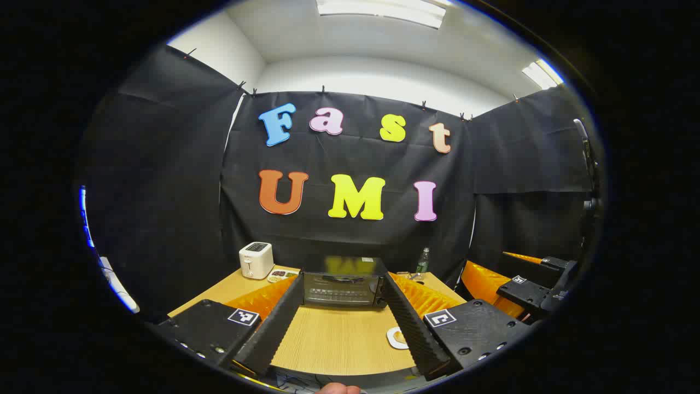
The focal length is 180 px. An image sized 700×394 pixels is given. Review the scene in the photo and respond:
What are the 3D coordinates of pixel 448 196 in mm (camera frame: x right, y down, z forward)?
(656, -40, 1018)

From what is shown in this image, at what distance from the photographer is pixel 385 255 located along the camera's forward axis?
3.224 ft

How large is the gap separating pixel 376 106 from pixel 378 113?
0.219 ft

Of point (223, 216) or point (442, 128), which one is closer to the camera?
point (223, 216)

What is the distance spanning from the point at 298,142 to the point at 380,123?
555 mm

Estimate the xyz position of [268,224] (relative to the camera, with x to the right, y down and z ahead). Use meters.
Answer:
(-0.479, 0.152, 0.948)

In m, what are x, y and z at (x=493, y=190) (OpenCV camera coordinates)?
(0.940, -0.079, 0.847)

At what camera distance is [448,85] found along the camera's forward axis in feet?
3.608

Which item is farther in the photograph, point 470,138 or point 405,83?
point 405,83

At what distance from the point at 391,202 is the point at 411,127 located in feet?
2.023

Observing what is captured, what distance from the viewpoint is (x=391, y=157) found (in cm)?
105.2

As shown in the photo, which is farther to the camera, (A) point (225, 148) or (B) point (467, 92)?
(B) point (467, 92)

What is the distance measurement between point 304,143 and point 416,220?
34.62 inches

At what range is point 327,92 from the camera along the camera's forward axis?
40.11 inches

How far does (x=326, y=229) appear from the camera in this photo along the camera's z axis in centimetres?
97.7

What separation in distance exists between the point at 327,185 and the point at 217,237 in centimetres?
79.5

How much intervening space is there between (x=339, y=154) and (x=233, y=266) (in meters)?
1.099

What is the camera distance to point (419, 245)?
999 millimetres

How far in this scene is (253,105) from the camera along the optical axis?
0.952m

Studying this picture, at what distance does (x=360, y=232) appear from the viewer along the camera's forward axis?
3.238 feet

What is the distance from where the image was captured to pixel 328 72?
1.050 meters
